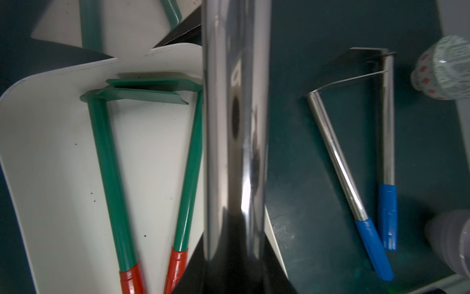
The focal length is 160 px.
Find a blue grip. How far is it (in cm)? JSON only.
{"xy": [371, 240], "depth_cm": 28.8}
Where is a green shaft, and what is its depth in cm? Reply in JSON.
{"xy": [97, 103], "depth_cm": 22.9}
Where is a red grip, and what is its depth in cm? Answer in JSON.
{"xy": [134, 274], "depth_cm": 22.8}
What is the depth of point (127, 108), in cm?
25.5
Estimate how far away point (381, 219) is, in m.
0.30
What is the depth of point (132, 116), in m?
0.26
